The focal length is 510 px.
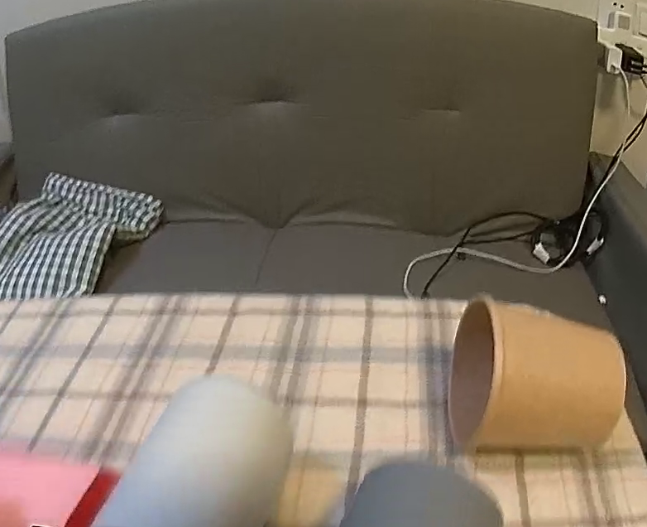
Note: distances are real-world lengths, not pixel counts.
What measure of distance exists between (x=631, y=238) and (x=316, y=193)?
552 mm

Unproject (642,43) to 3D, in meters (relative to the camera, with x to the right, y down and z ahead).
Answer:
(0.626, -0.479, 0.808)

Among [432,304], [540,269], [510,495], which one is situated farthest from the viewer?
[540,269]

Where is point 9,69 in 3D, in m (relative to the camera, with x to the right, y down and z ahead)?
(-0.635, -0.455, 0.883)

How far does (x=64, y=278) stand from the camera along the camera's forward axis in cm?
73.4

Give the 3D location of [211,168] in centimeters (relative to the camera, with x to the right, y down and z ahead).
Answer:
(-20.4, -18.2, 93.1)

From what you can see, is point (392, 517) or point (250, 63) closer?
point (392, 517)

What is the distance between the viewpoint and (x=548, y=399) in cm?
24.1

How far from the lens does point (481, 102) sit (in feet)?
2.741

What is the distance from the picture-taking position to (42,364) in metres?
0.341

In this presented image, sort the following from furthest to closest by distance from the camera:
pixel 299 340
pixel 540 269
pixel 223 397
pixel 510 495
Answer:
pixel 540 269 > pixel 299 340 > pixel 510 495 > pixel 223 397

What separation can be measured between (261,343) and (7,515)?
8.50 inches

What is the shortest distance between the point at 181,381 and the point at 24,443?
0.117 m

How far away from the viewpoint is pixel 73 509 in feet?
0.578

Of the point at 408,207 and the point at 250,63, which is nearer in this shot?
the point at 250,63

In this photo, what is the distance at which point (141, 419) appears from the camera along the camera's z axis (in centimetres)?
29.9

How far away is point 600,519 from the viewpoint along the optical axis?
23.6 cm

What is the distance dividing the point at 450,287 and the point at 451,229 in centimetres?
18.8

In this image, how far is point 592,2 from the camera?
81.1cm

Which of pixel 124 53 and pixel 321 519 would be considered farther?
pixel 124 53

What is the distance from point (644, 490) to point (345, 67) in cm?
77.1

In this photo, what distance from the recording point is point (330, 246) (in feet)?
2.887
